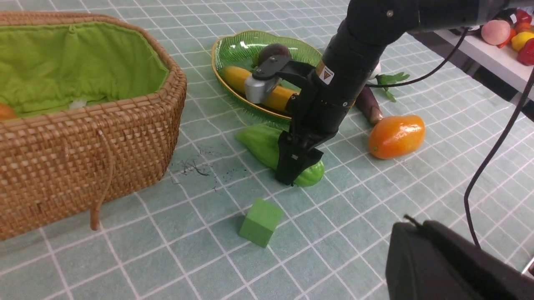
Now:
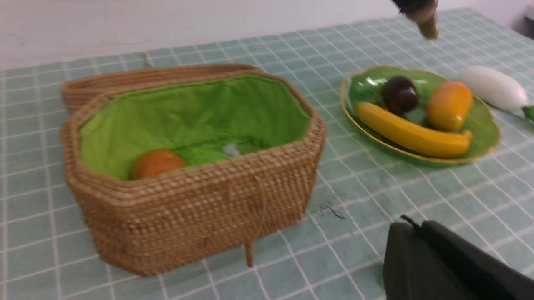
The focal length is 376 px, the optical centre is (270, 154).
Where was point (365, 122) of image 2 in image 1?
[234, 84]
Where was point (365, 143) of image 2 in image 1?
[234, 104]
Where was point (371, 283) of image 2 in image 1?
[231, 234]
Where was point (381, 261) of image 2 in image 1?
[242, 214]
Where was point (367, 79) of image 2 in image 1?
[241, 43]
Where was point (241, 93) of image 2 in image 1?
[89, 41]
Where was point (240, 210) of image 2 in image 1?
[83, 170]
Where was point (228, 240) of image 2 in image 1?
[73, 203]
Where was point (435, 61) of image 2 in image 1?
[306, 31]
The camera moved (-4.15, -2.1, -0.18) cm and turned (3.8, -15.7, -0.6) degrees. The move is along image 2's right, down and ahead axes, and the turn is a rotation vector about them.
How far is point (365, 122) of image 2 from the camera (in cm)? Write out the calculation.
Same point in image 1: (234, 84)
Lens distortion: small
Without the rotation = (234, 84) rotated by (-3.8, 15.7, 0.6) degrees = (338, 109)
Shift in x = 338 - 365 = -27 px
Pixels from centre = 338 - 270 = 68 px
Depth = (focal length * move right - pixels from centre * move ahead) / shift = (376 * (-4.15) - 68 * (-0.18)) / (-27) = (-1560.4 - (-12.24)) / (-27) = -1548.16 / (-27) = 57.3 cm
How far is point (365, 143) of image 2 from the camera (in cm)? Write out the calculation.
Same point in image 1: (234, 104)
Lens distortion: small
Without the rotation = (234, 104) rotated by (-3.8, 15.7, 0.6) degrees = (338, 129)
Shift in x = 338 - 365 = -27 px
Pixels from centre = 338 - 270 = 68 px
Depth = (focal length * move right - pixels from centre * move ahead) / shift = (376 * (-4.15) - 68 * (-0.18)) / (-27) = (-1560.4 - (-12.24)) / (-27) = -1548.16 / (-27) = 57.3 cm
